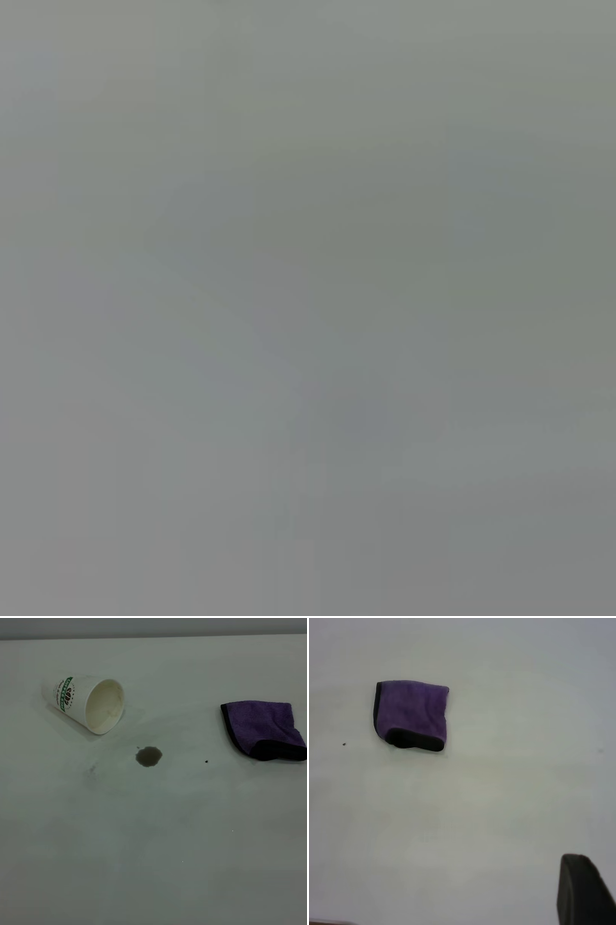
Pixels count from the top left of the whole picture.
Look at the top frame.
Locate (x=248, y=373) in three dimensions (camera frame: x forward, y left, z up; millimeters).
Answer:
(514, 16, -18)

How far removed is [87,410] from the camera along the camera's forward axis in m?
0.518

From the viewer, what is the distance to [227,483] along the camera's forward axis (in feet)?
1.658

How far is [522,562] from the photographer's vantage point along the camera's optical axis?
486 mm

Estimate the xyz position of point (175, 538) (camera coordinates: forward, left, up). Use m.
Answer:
(0.502, 0.035, -0.061)

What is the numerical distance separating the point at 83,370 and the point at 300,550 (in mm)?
80

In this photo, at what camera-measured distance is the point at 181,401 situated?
515 mm

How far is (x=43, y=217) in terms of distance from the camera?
0.539 meters

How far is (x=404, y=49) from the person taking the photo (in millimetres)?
541

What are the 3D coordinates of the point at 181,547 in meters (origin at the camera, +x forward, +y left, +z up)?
(0.501, 0.033, -0.063)

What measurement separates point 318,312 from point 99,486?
0.075 meters

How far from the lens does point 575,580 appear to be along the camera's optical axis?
48.2 cm

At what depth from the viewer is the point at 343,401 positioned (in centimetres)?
50.8

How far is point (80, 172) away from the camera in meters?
0.542
